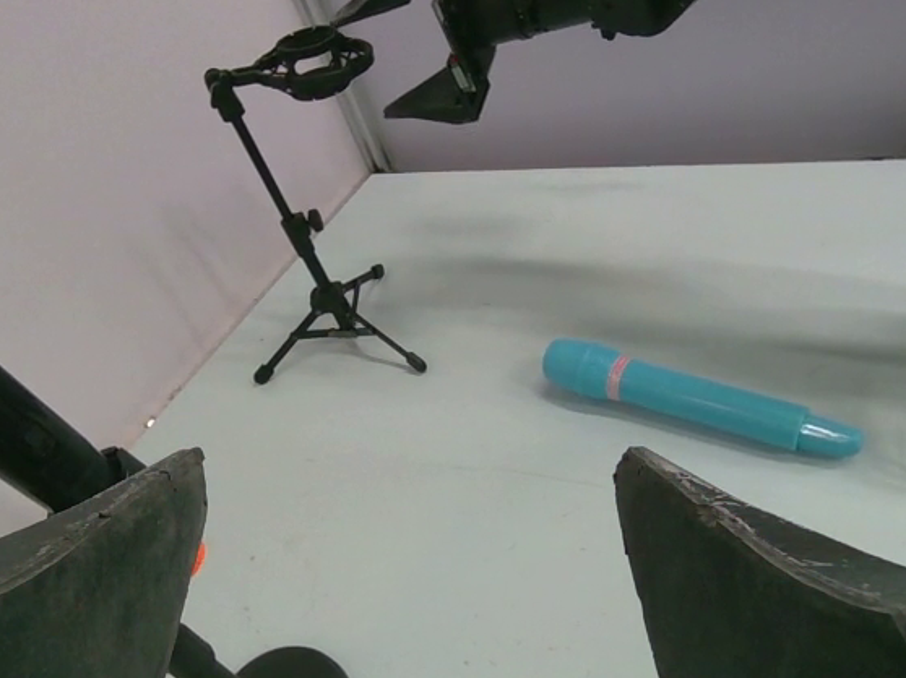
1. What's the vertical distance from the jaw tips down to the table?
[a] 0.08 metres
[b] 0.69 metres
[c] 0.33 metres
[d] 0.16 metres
c
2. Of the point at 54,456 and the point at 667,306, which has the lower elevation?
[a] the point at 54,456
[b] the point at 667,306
b
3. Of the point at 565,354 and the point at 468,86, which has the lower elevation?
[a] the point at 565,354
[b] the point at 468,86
a
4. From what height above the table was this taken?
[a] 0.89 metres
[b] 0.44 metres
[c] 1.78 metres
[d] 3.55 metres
b
